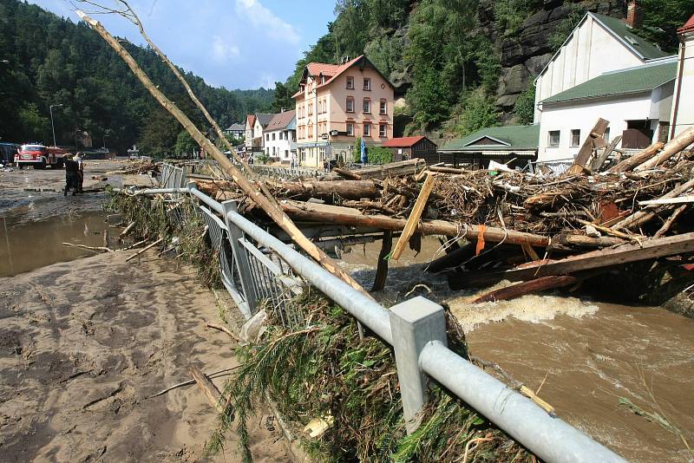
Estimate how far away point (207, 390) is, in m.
3.395
